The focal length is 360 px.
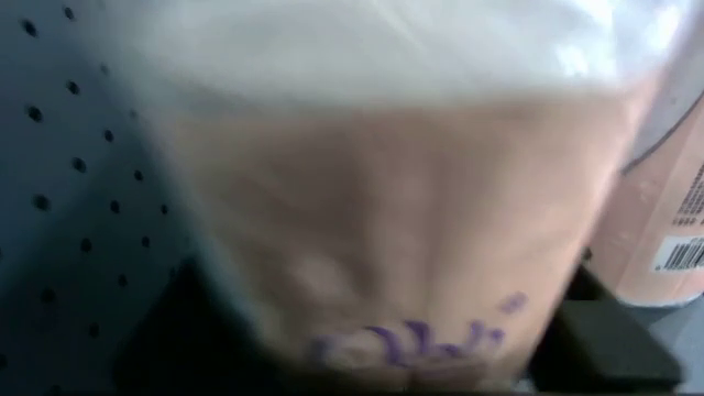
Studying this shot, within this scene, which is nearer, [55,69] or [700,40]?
[700,40]

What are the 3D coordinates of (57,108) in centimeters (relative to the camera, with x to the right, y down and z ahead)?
(-12.7, -4.1, 15.6)

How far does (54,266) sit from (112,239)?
0.032 meters

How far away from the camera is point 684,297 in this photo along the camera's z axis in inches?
7.15

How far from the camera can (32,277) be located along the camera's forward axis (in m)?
0.134

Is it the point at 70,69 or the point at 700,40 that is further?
the point at 70,69

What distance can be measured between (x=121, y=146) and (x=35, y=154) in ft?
0.145

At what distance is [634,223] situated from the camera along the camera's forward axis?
0.520 ft

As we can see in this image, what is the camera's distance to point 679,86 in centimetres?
12.1

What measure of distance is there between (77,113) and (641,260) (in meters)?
0.271

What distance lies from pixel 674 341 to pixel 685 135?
120 millimetres

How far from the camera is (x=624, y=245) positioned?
0.167 meters

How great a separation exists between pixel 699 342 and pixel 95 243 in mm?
297

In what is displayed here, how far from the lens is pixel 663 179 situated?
0.141 meters

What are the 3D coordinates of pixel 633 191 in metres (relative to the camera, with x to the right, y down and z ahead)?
(0.121, -0.004, 0.152)

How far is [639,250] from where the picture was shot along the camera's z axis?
164 mm

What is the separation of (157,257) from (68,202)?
0.187ft

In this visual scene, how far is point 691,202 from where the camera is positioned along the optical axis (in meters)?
0.142

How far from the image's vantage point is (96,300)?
15.9cm

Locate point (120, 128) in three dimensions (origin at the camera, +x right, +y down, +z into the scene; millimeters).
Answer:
(-119, -38, 186)
